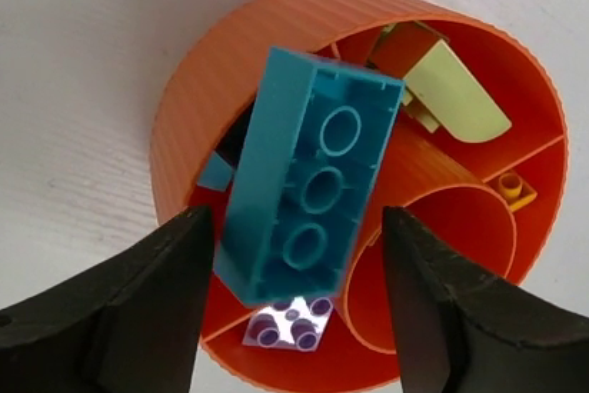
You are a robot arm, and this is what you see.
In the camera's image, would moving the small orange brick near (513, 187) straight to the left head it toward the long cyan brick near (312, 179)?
yes
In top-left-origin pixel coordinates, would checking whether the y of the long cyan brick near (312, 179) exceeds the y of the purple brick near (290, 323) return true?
no
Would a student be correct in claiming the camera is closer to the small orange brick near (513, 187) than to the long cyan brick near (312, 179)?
no
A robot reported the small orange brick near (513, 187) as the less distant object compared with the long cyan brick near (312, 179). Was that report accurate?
no
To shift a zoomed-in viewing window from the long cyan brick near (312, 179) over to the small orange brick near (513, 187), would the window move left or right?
right
